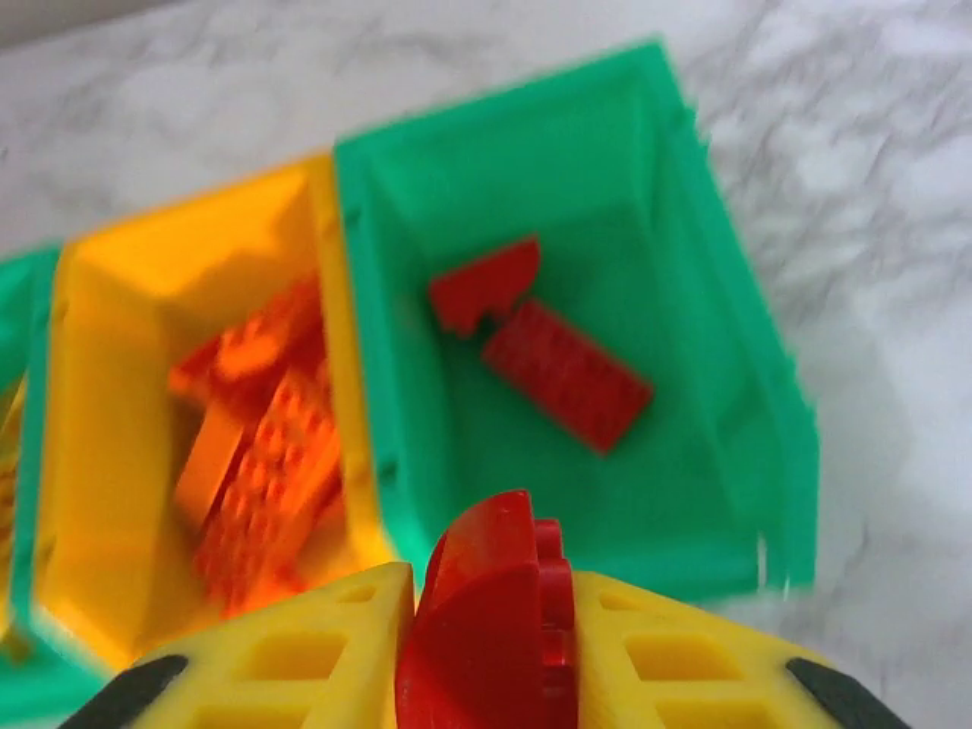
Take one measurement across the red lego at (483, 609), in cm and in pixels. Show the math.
True size ~ 2.0 cm
Endpoints: (418, 609), (573, 609)
Apparent size = 573 - 418 = 155 px
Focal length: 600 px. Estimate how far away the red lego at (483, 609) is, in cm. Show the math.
Depth = focal length * true size / apparent size = 600 * 2.0 / 155 = 7.7 cm
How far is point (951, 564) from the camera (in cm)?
20.4
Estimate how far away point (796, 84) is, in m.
0.27
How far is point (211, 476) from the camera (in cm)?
23.3
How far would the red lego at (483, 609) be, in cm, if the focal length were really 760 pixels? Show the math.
Depth = focal length * true size / apparent size = 760 * 2.0 / 155 = 9.8 cm
